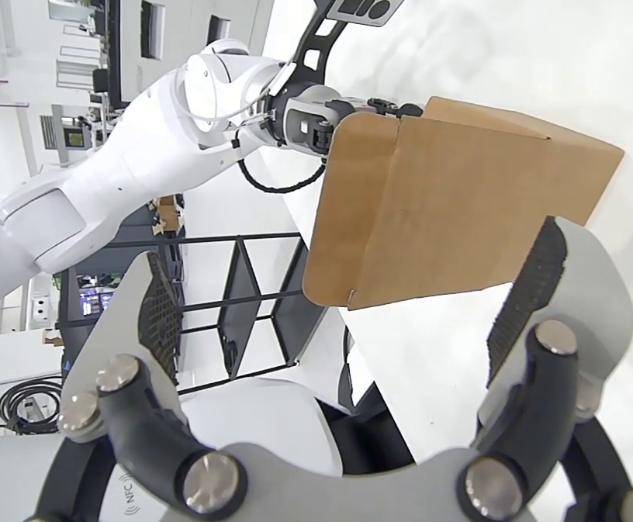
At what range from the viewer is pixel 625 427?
0.198 metres

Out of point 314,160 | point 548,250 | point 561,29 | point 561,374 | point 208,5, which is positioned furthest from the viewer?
point 208,5

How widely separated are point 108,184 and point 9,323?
6.692m

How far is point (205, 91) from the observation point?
0.358 m

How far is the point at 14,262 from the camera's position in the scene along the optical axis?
0.476m

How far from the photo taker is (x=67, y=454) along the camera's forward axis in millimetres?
76

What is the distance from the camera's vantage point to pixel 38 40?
16.210 feet

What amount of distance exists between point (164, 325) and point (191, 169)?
343 mm

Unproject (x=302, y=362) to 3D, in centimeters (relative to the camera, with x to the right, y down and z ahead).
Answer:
(-8.8, 58.2, 225.6)

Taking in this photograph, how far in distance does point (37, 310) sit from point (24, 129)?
102.76 inches

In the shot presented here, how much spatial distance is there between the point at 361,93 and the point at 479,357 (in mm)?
294

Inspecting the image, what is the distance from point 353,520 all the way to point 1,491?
451mm

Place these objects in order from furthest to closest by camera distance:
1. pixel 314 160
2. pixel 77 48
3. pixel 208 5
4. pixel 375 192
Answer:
pixel 77 48 > pixel 208 5 > pixel 314 160 > pixel 375 192

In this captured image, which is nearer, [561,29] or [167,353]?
[167,353]

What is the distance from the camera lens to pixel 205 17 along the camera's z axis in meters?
0.764

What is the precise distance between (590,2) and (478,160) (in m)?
0.151

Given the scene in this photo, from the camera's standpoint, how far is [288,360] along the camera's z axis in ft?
7.516

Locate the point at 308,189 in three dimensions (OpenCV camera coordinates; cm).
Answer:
(-1.4, -10.0, 51.7)

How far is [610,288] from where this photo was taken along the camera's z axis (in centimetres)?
7.6

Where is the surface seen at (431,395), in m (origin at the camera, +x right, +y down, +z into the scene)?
(0.106, 0.125, 0.347)

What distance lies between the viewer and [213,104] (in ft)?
1.169

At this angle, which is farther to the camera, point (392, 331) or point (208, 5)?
point (208, 5)

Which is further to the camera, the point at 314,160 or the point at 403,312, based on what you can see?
the point at 314,160
